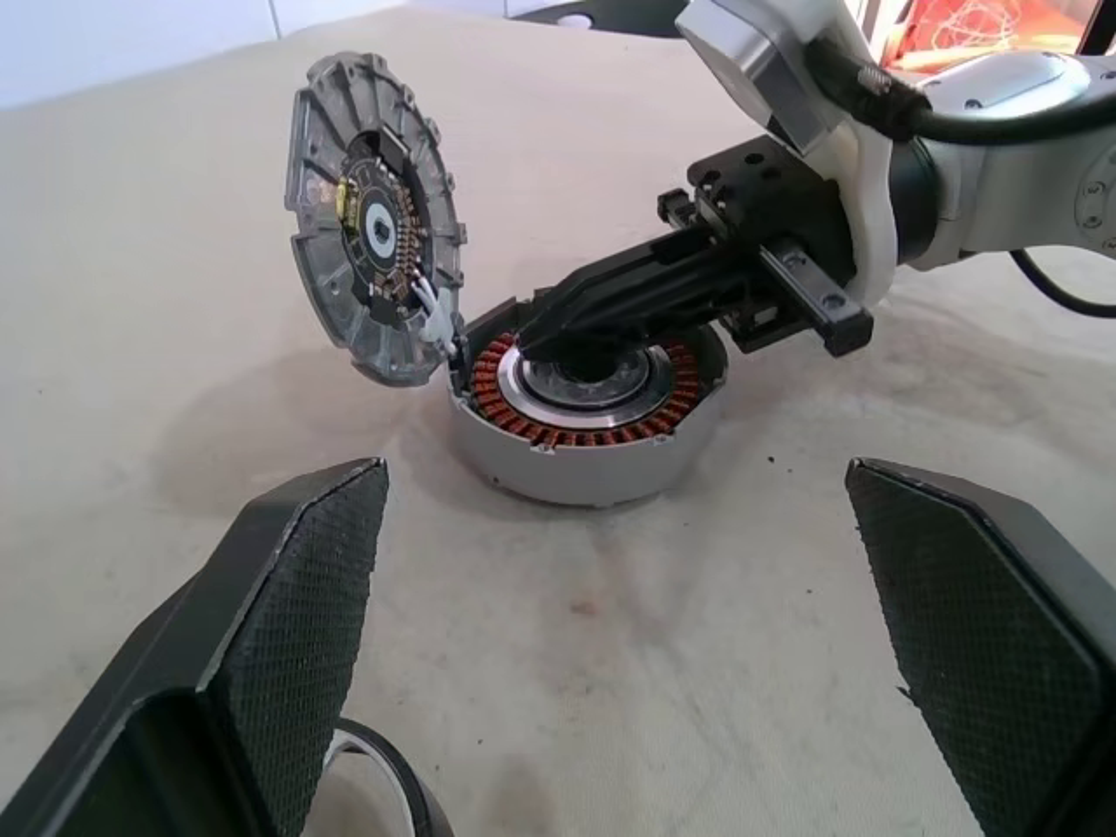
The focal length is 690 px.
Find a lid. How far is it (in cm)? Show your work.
Location: (377, 243)
Opposite edges: (334, 57), (413, 384)
Size in the image = sqrt((413 - 334)^2 + (384 - 57)^2) = 336 px
Physical size: about 8.5 cm
Distance = focal length * physical size / size in the image = 690 * 8.5 / 336 = 17.5 cm
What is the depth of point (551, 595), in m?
0.18
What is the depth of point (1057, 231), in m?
0.20
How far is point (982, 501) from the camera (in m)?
0.08
